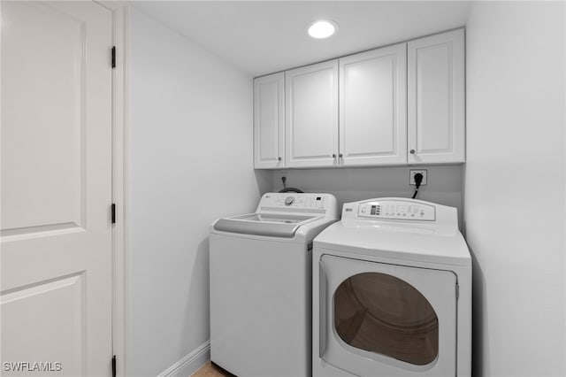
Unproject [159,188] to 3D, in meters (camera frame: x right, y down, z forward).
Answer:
(-0.73, 0.00, 1.52)

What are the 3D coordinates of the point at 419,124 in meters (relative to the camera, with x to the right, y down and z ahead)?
(0.90, -0.42, 1.70)

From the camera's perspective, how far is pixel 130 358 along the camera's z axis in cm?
137

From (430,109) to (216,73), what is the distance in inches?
60.0

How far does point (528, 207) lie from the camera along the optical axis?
1.90 feet

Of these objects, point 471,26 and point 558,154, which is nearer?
point 558,154

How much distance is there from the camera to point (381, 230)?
1.59 meters

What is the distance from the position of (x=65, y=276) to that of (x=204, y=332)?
1.00 metres

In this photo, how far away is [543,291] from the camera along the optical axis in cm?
51

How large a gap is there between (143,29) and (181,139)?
627 millimetres

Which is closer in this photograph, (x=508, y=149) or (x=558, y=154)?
(x=558, y=154)

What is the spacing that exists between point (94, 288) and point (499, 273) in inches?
67.0

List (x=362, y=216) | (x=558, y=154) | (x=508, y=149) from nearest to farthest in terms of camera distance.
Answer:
1. (x=558, y=154)
2. (x=508, y=149)
3. (x=362, y=216)

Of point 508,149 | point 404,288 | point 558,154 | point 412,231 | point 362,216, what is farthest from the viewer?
point 362,216

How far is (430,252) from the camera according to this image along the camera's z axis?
113 cm

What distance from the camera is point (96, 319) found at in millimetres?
1281

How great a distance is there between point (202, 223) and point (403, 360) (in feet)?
4.62

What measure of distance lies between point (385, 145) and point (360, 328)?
118 centimetres

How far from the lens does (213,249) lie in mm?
1732

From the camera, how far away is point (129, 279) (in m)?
1.37

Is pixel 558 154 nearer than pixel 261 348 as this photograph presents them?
Yes

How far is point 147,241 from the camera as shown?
1456 millimetres

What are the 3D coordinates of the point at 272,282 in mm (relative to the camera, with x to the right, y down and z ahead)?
(-59, 548, 1493)
